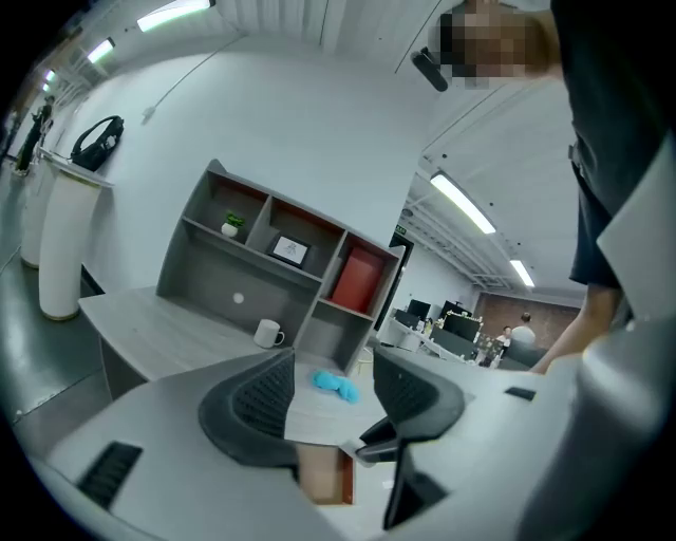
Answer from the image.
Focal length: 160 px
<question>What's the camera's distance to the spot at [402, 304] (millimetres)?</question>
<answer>Looks like 3758 mm.</answer>
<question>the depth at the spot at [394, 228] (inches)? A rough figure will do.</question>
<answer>Its depth is about 31 in.</answer>
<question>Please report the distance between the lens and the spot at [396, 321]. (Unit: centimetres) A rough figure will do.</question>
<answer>It's roughly 335 cm from the lens.</answer>
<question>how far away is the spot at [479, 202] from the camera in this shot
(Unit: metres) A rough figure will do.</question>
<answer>1.80 m from the camera.</answer>
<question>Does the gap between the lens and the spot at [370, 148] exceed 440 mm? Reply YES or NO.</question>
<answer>YES</answer>
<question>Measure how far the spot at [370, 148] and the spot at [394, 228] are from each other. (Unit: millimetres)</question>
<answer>Close to 470 mm.</answer>
